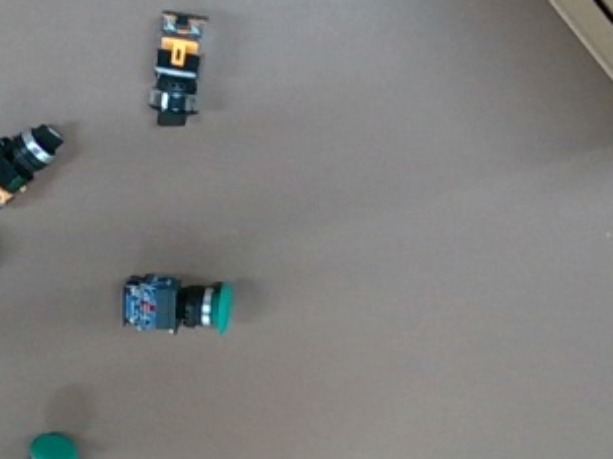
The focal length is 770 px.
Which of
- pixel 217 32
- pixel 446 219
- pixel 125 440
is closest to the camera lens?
pixel 217 32

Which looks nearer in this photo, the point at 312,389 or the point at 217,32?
the point at 217,32

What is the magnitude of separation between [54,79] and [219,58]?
11.9cm

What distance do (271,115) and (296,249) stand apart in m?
0.102

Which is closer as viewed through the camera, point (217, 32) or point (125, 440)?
point (217, 32)

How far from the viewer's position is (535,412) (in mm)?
621

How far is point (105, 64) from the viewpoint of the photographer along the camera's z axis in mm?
537

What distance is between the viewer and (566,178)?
0.571 metres

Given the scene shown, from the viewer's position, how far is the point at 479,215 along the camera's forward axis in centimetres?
57.6

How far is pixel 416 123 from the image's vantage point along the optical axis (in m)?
0.556

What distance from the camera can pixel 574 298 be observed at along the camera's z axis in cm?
59.6

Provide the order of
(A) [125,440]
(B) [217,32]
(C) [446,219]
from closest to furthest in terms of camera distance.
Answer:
(B) [217,32] < (C) [446,219] < (A) [125,440]

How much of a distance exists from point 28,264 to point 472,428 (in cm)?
37.6

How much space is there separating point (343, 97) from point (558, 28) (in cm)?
15.5

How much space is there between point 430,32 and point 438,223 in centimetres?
13.8

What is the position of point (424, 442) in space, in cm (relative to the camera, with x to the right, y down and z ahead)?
(9.7, 17.5, 62.5)

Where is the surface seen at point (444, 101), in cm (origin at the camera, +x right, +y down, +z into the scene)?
(9.8, -9.1, 55.3)

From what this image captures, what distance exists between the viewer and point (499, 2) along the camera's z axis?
0.536 meters

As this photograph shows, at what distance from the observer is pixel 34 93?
0.540m

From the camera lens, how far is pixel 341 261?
0.581 m

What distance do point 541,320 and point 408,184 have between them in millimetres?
152

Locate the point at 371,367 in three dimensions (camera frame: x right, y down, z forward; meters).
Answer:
(0.051, 0.110, 0.606)

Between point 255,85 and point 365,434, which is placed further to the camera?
point 365,434
